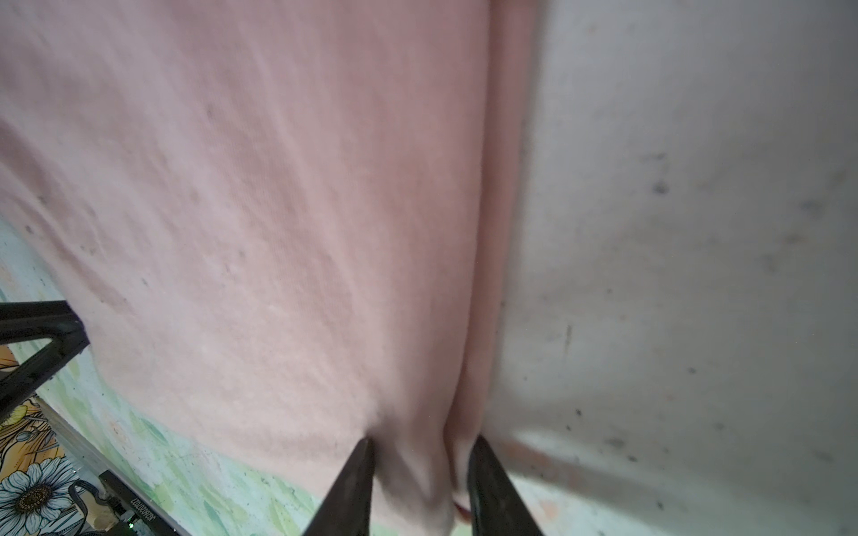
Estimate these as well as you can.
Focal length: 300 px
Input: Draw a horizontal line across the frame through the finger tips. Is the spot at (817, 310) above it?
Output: Yes.
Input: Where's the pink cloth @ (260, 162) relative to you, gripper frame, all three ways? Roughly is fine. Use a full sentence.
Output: To land the fingertips on the pink cloth, translate the gripper 1 in to the left, 3 in up and 0 in forward.
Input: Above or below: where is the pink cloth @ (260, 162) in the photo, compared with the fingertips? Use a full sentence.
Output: The pink cloth @ (260, 162) appears above the fingertips in the photo.
